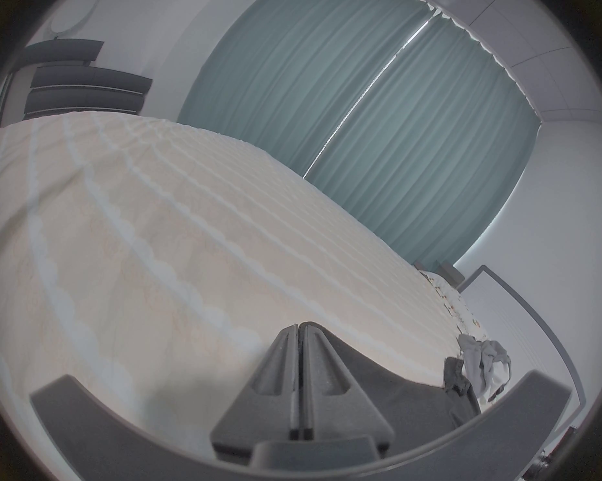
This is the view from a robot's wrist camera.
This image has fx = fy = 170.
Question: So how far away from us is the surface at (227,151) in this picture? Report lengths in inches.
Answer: 20.3

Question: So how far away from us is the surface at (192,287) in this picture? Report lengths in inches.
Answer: 4.7

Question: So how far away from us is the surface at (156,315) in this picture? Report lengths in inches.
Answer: 3.3

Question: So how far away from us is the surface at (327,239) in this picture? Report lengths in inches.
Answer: 15.8

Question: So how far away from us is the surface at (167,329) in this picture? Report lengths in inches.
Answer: 3.3

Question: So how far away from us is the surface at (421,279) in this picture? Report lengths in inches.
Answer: 36.7

